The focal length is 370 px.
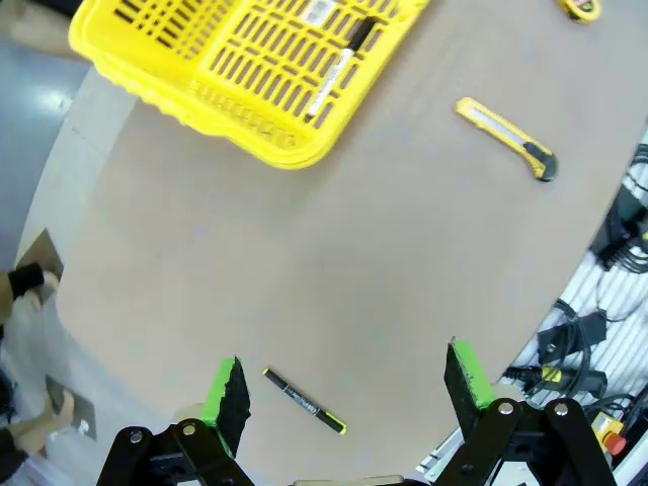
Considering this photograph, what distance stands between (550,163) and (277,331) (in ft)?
1.26

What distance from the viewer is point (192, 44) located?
14.19 inches

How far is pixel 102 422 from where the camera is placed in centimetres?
154.6

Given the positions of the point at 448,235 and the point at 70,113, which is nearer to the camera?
the point at 448,235

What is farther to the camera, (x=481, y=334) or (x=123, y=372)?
(x=123, y=372)

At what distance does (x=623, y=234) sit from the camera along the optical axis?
48.0 centimetres

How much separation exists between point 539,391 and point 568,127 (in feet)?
1.44

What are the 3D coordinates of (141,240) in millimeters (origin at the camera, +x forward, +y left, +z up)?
(442, 236, 5)

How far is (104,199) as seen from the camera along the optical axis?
44.2cm

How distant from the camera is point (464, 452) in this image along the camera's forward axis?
75mm

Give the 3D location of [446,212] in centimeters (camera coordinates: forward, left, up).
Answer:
(39.4, -14.0, 3.6)

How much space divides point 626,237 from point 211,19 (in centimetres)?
71.3

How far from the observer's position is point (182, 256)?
437 millimetres

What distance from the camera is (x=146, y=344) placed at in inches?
18.16

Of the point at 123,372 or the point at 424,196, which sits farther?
the point at 123,372

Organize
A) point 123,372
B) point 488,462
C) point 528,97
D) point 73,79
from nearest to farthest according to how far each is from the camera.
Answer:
1. point 488,462
2. point 528,97
3. point 123,372
4. point 73,79

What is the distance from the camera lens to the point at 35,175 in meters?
1.45

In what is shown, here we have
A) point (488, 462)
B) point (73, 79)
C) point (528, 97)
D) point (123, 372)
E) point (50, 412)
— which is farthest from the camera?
point (50, 412)

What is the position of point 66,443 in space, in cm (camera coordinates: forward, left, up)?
(163.4, 158.9, -124.4)

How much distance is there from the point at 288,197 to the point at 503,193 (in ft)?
0.82

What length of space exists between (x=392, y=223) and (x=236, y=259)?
0.19m

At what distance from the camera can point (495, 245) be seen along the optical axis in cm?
39.2

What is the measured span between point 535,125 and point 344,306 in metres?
0.32
